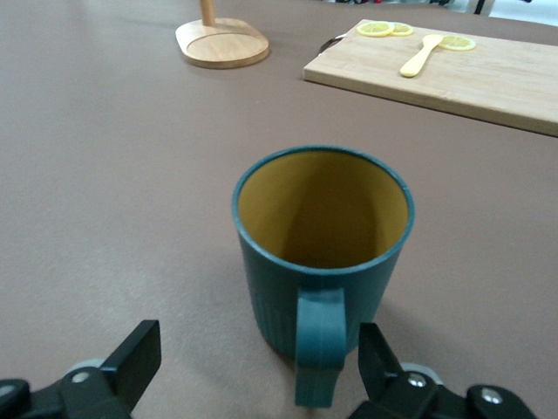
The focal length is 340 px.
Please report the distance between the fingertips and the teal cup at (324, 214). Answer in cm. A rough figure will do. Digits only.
8
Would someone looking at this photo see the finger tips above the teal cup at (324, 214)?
no
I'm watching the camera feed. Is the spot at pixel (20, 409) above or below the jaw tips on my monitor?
below
